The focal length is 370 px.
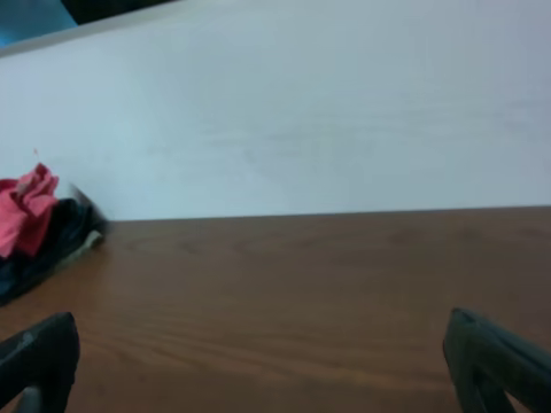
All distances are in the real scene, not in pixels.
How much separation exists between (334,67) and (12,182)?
0.570 m

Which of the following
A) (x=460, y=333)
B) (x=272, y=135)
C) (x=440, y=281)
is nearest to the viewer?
(x=460, y=333)

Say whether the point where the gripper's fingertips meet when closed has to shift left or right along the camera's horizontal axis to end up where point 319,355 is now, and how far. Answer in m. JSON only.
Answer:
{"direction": "right", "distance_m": 0.045}

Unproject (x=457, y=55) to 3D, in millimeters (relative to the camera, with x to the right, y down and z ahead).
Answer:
(230, -191, 478)

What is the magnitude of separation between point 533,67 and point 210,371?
0.509 m

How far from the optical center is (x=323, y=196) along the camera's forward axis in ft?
2.008

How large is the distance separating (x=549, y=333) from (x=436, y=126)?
0.289m

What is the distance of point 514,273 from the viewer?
1.348ft

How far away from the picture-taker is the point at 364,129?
548 millimetres

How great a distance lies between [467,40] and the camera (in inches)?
18.47

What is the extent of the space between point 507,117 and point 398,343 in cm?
33.7

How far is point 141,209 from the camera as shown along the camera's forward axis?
736mm

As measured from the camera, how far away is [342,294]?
1.395ft

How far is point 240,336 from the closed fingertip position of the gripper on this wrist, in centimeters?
31.1

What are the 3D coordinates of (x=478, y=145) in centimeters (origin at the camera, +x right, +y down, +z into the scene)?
(27.4, -8.3, 51.5)

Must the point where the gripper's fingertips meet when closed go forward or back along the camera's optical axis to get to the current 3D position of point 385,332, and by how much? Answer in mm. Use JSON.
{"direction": "forward", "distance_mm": 269}

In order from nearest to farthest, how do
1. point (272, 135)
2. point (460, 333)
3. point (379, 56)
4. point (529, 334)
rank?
1. point (460, 333)
2. point (529, 334)
3. point (379, 56)
4. point (272, 135)

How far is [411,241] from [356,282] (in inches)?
4.52

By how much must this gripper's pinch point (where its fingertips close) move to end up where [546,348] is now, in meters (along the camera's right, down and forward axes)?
(0.231, 0.084, 0.225)

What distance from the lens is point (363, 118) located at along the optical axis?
0.543m

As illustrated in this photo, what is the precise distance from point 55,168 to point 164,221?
0.900 feet

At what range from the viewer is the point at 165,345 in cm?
39.1

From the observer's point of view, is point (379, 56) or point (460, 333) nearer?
point (460, 333)

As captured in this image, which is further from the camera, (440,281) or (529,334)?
(440,281)

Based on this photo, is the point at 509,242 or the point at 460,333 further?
the point at 509,242

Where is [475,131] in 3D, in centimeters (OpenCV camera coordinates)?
(26.8, -10.1, 50.9)

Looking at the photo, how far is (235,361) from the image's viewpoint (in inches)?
14.04
